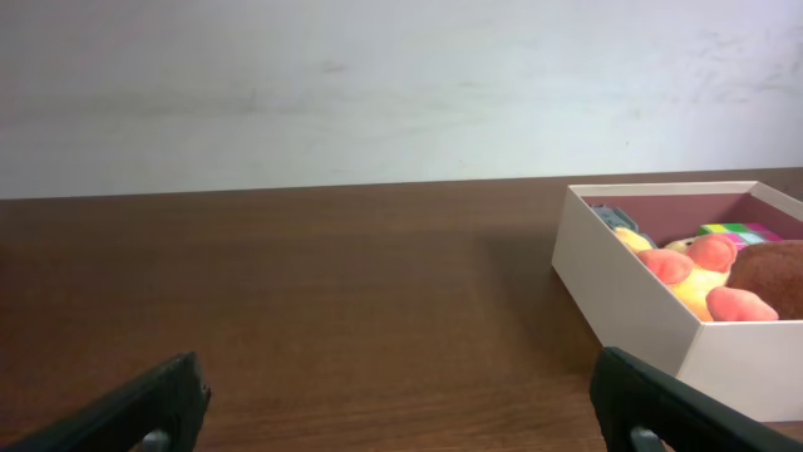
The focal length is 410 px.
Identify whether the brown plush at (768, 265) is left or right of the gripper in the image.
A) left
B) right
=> B
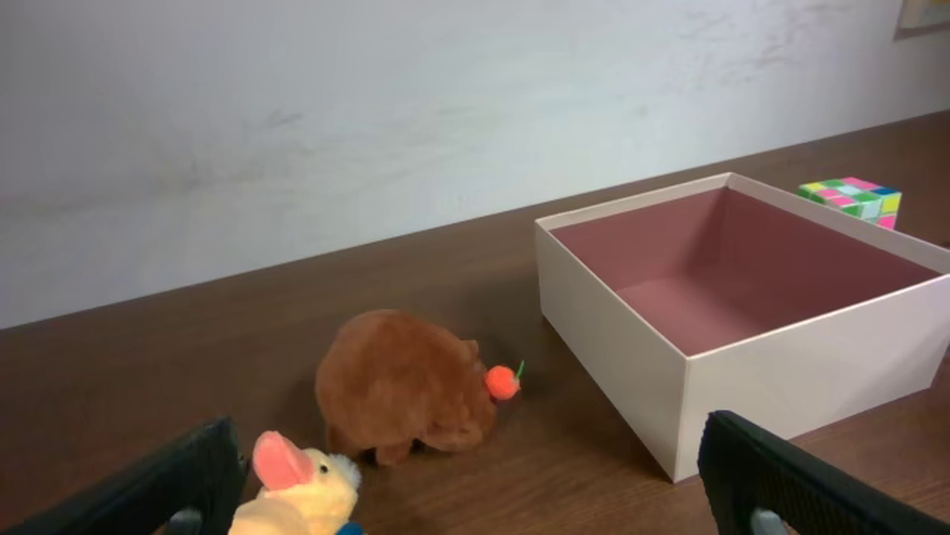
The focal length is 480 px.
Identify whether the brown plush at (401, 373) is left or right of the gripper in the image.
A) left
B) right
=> A
